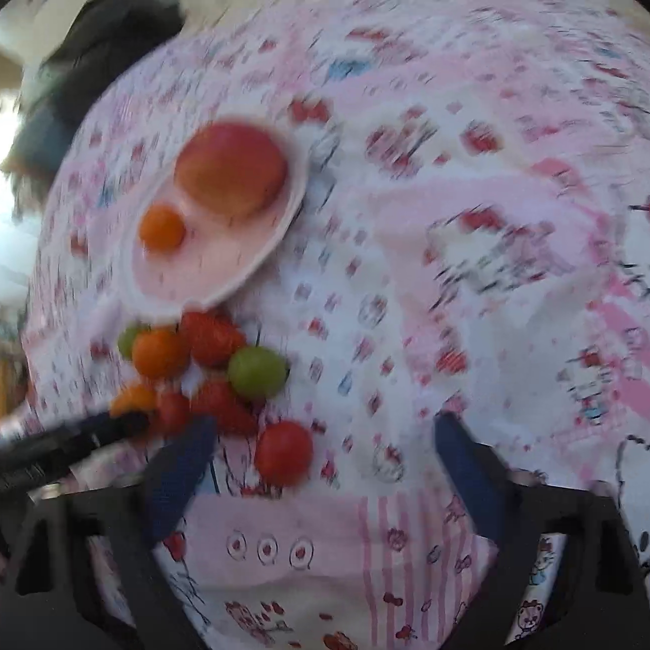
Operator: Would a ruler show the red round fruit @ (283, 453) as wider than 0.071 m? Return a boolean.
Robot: false
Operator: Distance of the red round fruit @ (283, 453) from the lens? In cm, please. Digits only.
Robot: 14.1
